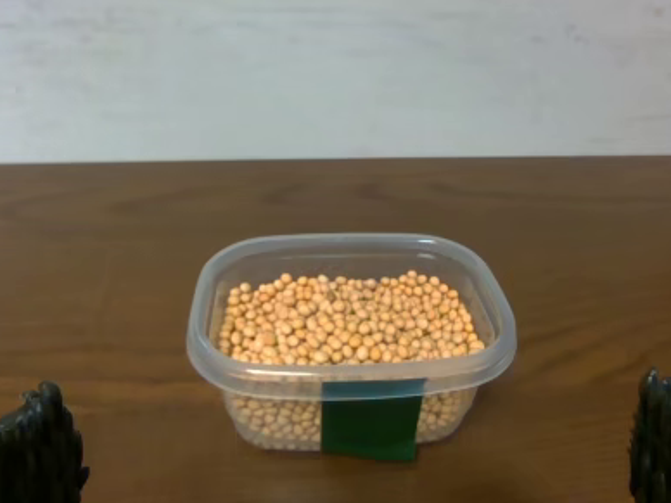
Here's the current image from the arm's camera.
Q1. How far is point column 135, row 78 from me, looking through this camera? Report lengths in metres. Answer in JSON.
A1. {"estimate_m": 0.555}

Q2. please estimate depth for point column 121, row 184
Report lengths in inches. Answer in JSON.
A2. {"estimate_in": 22.0}

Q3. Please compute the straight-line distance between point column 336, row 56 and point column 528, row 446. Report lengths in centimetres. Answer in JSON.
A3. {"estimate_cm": 41.5}

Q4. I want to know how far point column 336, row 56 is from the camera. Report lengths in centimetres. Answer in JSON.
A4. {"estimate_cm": 56.4}

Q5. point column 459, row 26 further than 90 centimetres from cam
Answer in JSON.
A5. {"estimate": false}

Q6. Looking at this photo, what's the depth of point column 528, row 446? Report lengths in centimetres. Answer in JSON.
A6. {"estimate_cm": 29.6}

